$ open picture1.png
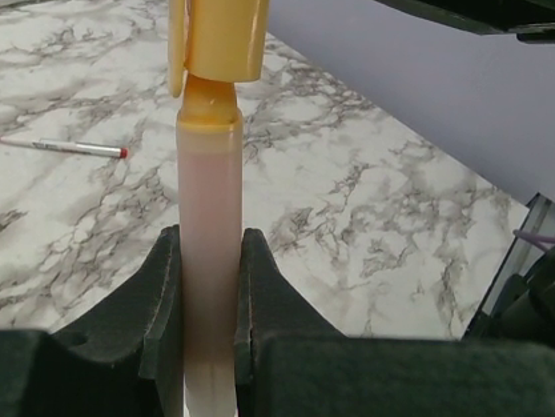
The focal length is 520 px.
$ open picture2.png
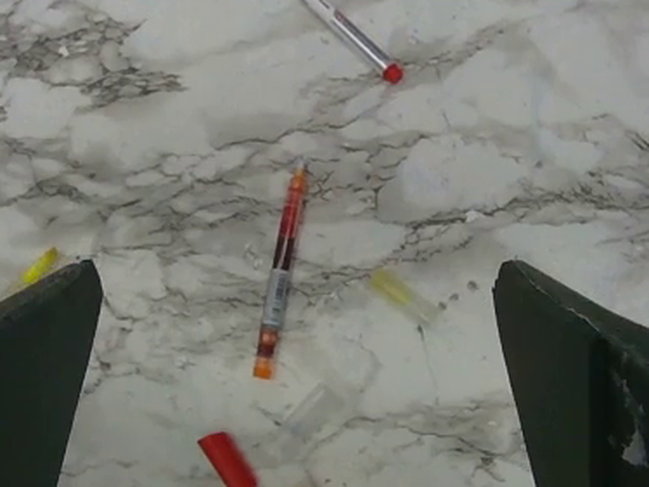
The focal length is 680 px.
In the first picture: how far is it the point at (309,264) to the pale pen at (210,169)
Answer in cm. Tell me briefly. About 45.1 centimetres.
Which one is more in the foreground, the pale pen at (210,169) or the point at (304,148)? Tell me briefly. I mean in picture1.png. The pale pen at (210,169) is in front.
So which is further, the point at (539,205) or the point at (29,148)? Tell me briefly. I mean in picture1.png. Looks like the point at (539,205).
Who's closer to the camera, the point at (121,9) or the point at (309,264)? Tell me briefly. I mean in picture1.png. The point at (309,264) is closest.
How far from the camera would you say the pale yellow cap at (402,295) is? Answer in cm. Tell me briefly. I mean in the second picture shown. 36.4 centimetres.
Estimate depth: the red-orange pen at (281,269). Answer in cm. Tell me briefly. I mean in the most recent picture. 37.1 centimetres, roughly.
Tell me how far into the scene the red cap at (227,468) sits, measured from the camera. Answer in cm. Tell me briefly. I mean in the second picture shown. Close to 35.7 centimetres.
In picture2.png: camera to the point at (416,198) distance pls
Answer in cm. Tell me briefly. Looks like 37.3 centimetres.
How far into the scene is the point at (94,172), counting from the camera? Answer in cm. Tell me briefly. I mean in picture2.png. I'd estimate 41.1 centimetres.
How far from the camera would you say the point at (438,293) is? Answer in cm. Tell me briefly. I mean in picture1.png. Looks like 58.7 centimetres.
